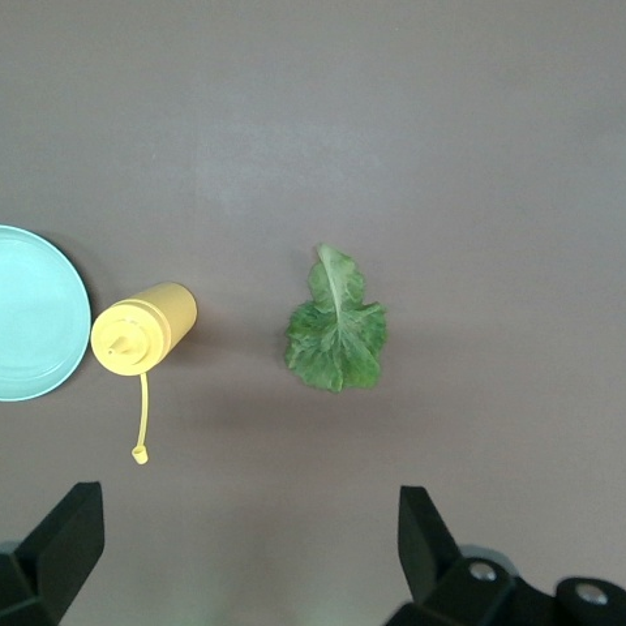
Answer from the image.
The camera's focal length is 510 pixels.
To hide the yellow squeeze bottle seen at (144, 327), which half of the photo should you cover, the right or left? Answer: Left
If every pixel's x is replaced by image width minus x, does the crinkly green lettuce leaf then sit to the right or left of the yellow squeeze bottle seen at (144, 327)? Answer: Left
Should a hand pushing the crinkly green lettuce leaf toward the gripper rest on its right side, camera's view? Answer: Yes
